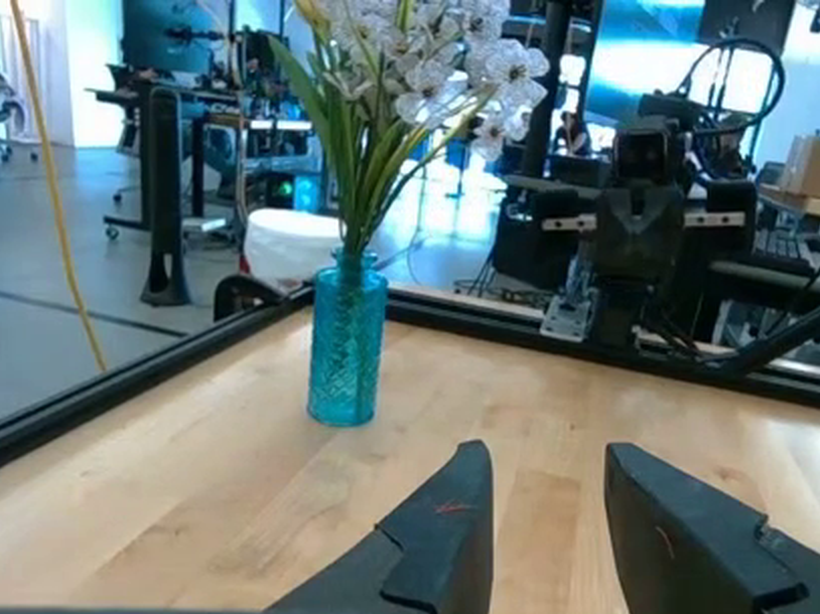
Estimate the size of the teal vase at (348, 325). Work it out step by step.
Physical span: about 13.8 cm
Opposite edges: (343, 426), (353, 255)
Span in the image = sqrt((353 - 343)^2 + (426 - 255)^2) = 171 px
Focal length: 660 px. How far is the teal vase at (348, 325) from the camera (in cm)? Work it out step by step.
Depth = focal length * physical span / span in the image = 660 * 13.8 / 171 = 53.3 cm
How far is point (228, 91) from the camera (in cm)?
454.4
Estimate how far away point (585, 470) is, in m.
0.512
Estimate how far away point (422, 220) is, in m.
5.388
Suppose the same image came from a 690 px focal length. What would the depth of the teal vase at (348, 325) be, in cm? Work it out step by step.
Depth = focal length * physical span / span in the image = 690 * 13.8 / 171 = 55.7 cm
